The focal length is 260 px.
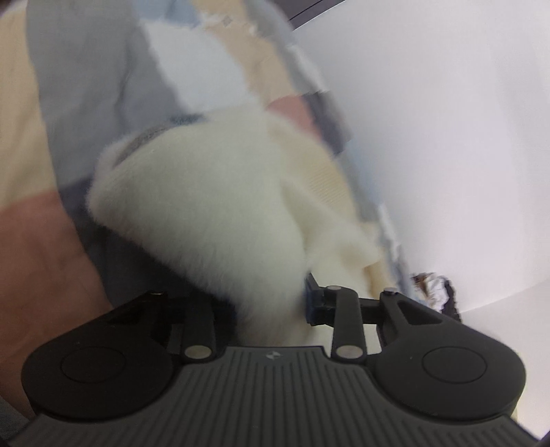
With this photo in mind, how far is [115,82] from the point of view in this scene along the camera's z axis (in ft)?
0.627

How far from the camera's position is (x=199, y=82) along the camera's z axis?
0.966ft

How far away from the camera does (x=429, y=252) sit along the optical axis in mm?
1390

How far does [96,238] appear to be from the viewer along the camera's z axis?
148 millimetres

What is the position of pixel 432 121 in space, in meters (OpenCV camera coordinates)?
(0.823, -0.494, 1.095)

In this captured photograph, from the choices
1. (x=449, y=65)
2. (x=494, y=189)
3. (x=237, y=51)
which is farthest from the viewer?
(x=494, y=189)

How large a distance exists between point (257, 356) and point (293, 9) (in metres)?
1.618

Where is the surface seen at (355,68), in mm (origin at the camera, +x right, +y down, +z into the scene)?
(429, -778, 1151)

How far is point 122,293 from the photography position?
146mm

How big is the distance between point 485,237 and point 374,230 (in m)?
1.126

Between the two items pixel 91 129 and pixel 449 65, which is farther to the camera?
pixel 449 65

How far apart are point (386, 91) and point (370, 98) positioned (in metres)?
0.099

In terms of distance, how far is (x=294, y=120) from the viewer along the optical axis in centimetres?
49.4

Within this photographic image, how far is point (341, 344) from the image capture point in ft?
0.214

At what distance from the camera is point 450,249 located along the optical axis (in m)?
1.315

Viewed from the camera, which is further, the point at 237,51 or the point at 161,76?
the point at 237,51

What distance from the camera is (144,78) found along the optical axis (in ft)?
0.732

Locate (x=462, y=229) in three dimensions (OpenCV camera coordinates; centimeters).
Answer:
(111.7, 7.6, 123.8)

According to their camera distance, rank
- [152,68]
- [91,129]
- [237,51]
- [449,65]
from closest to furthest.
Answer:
[91,129]
[152,68]
[237,51]
[449,65]

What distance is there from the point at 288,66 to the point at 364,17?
87.1 cm

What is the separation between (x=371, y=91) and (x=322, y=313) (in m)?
1.362

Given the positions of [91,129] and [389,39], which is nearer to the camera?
[91,129]

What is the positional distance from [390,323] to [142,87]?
11.17 inches
